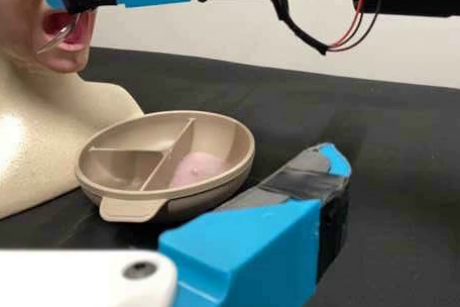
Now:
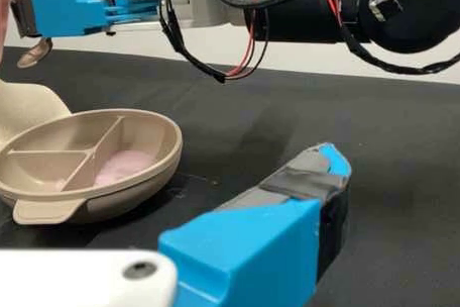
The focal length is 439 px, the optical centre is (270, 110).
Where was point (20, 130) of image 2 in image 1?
[100, 128]
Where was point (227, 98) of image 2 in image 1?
[293, 103]
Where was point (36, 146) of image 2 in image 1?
[116, 145]
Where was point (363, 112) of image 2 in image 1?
[437, 122]
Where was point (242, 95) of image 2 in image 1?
[308, 100]
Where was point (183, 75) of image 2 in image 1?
[247, 78]
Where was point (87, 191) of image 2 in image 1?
[167, 191]
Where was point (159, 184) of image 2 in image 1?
[234, 188]
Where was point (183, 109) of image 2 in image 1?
[249, 113]
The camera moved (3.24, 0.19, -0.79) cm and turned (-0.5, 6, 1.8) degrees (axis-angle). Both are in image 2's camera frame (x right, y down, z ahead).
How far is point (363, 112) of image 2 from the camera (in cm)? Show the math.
In image 1: (437, 122)
Lens distortion: small
Without the rotation = (437, 122) rotated by (0.5, -6, -1.8) degrees = (386, 113)
Shift in x = 386 - 363 = 23 px
Pixels from centre = 386 - 270 = 116 px
Depth = (focal length * move right - pixels from centre * move ahead) / shift = (439 * 3.24 - 116 * (-0.79)) / 23 = (1422.36 - (-91.64)) / 23 = 1514 / 23 = 65.8 cm
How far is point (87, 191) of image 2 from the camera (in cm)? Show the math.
In image 1: (167, 191)
Lens distortion: small
Without the rotation = (167, 191) rotated by (0.5, -6, -1.8) degrees = (120, 193)
Shift in x = 120 - 87 = 33 px
Pixels from centre = 120 - 270 = -150 px
Depth = (focal length * move right - pixels from centre * move ahead) / shift = (439 * 3.24 - (-150) * (-0.79)) / 33 = (1422.36 - 118.5) / 33 = 1303.86 / 33 = 39.5 cm
